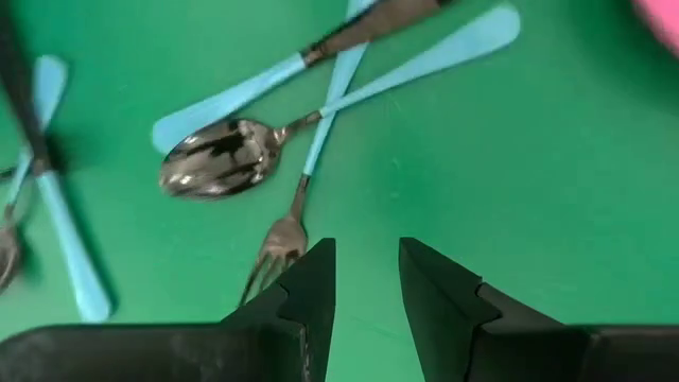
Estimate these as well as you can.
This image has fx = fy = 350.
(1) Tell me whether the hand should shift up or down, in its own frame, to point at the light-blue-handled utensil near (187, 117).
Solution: Up
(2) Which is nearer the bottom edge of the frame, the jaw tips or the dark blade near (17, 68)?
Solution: The jaw tips
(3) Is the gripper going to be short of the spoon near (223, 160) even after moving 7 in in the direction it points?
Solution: No
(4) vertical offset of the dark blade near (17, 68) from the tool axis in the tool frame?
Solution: Up by 57 mm
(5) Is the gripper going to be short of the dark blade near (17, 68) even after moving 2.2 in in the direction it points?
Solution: Yes
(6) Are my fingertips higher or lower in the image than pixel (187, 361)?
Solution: Higher
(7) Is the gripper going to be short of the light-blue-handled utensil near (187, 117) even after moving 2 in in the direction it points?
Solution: Yes
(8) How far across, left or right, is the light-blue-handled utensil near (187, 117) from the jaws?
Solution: Left by 100 mm
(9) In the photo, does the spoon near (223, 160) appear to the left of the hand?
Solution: Yes
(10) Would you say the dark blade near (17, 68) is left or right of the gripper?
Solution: Left
